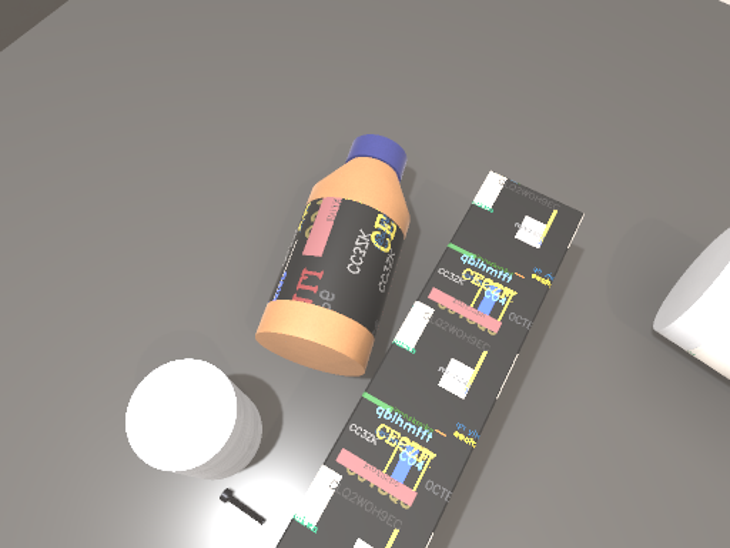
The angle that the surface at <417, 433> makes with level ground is 0°.
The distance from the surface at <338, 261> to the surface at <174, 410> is 8.7 cm.
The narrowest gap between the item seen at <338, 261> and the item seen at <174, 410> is 2.1 cm.
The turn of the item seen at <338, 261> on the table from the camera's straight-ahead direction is 17°.
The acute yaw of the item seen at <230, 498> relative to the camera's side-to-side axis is 32°.
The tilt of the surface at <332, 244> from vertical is 86°.
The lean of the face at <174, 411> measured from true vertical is 90°.
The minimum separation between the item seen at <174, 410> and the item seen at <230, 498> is 0.5 cm.
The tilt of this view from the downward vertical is 24°.
